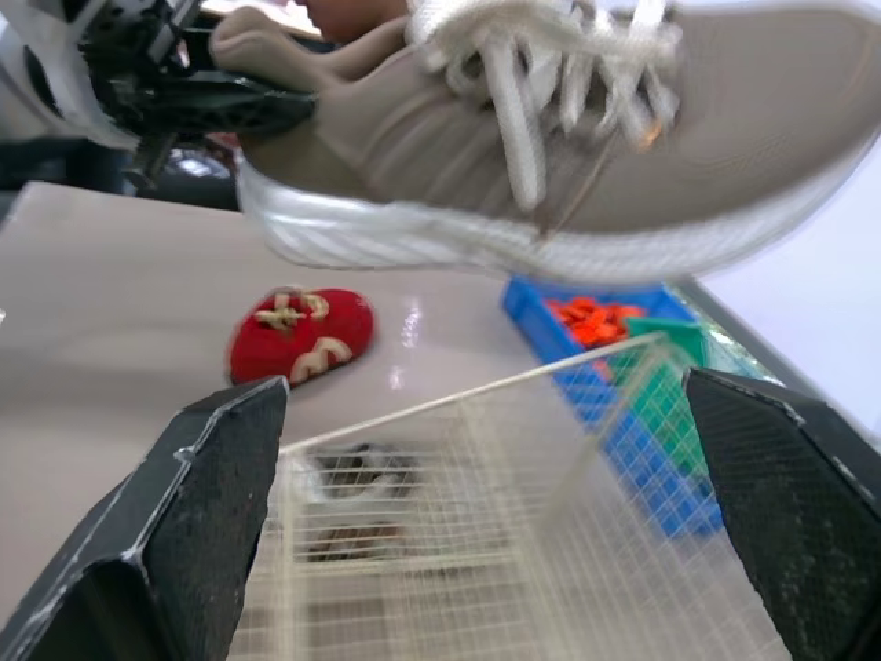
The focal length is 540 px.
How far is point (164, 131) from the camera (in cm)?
22.0
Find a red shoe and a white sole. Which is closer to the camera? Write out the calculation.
Red shoe: at (298, 336), depth ≈ 43.7 cm
White sole: at (683, 254), depth ≈ 18.8 cm
Comparison: 18.8 < 43.7
Answer: white sole
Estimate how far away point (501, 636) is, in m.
0.33
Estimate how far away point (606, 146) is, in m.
0.17
